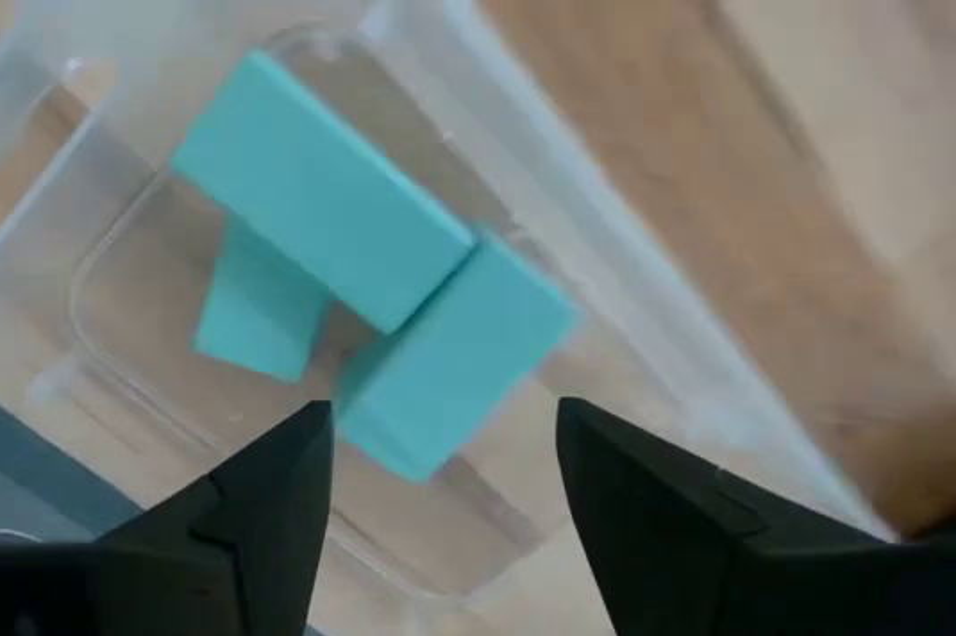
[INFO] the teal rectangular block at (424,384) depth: 14 cm
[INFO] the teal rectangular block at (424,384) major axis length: 6 cm
